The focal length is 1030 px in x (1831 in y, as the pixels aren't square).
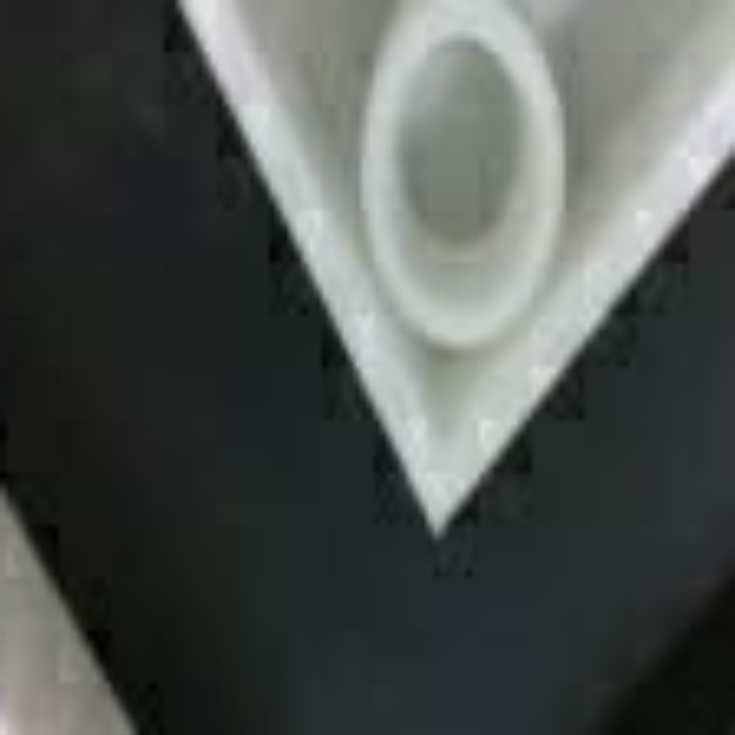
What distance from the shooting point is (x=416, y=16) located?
6.29 inches

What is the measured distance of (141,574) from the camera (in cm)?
20.8

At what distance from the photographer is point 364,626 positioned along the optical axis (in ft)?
0.685

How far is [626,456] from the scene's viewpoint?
201 millimetres

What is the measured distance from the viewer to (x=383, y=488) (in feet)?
0.669

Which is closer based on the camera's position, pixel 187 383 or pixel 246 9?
pixel 246 9

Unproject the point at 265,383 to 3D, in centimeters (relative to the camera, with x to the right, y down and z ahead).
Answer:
(-1.9, 0.2, 20.1)

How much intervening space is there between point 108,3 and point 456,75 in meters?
0.063

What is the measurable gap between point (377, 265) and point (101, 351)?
6.1cm

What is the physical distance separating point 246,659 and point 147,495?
2.7 cm

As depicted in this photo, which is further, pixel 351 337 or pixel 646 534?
pixel 646 534

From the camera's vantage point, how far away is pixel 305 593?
0.683ft

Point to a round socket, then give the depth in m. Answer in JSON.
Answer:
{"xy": [469, 147], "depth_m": 0.191}

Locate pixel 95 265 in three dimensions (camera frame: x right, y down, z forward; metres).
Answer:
(-0.051, -0.011, 0.198)

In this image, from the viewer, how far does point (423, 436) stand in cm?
16.4

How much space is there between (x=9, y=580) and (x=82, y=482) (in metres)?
0.018

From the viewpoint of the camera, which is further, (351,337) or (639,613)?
(639,613)

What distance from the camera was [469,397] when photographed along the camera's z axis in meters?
0.166
